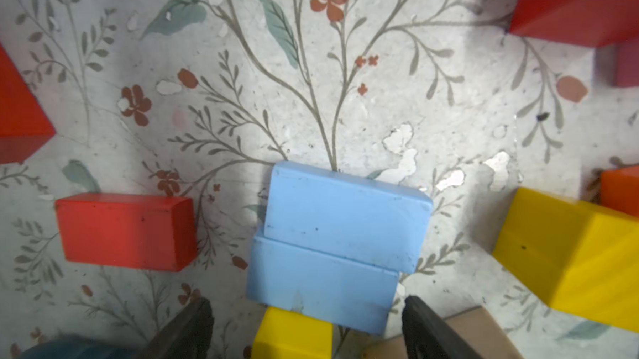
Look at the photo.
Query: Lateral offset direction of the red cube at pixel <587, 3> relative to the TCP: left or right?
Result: right
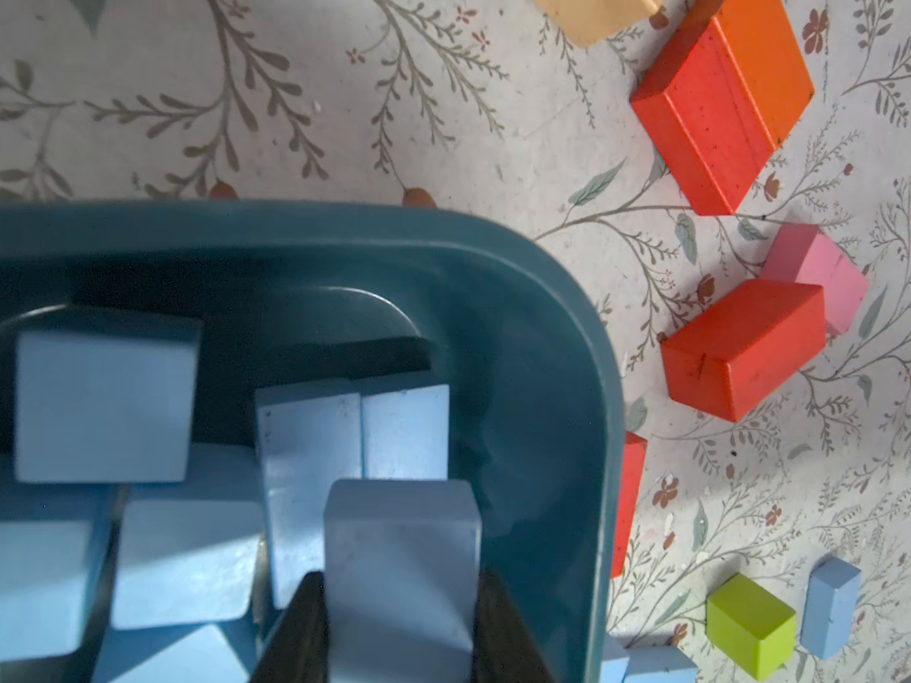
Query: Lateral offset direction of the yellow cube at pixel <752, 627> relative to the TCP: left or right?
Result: right
